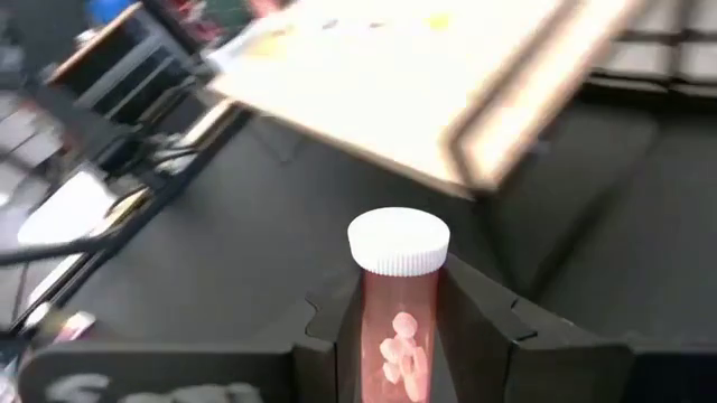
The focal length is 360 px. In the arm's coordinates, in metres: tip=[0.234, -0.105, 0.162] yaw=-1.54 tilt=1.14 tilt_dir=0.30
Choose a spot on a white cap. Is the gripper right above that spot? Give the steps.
White cap: at (399, 242)
Spot straight below the gripper: (394, 264)
Error right in the picture ≈ 0.009 m
Error up in the picture ≈ -0.005 m (measured parallel to the ground, though from here the point appears above the landing spot)
Picture right, in the arm's axes = (cos(yaw), sin(yaw)) = (cos(-1.54), sin(-1.54)) = (0.031, -1.000)
Picture up, in the arm's axes = (-sin(yaw), cos(yaw)) = (1.000, 0.031)
Move = error right · picture right + error up · picture up = 0.009 · (0.031, -1.000) + (-0.005) · (1.000, 0.031) = (-0.005, -0.009) m
Target = tip + move = (0.234, -0.105) + (-0.005, -0.009) = (0.229, -0.114) m
Length of the move = √((-0.005)² + (-0.009)²) = 0.010 m
Lined up (within 0.02 m)? 0.010 < 0.02, so yes
